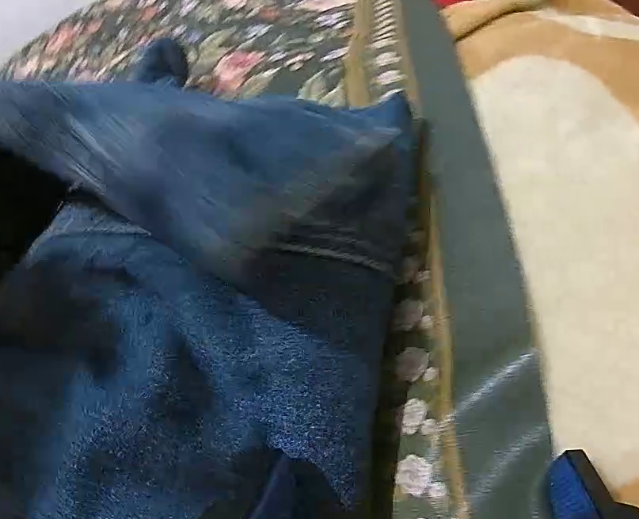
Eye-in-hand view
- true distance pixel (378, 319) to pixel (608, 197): 0.09 m
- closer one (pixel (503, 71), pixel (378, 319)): pixel (378, 319)
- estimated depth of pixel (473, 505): 0.11 m
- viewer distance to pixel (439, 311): 0.15 m
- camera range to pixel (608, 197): 0.14 m
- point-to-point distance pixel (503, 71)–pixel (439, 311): 0.12 m
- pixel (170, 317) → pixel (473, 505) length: 0.09 m
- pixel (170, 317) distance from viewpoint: 0.13 m
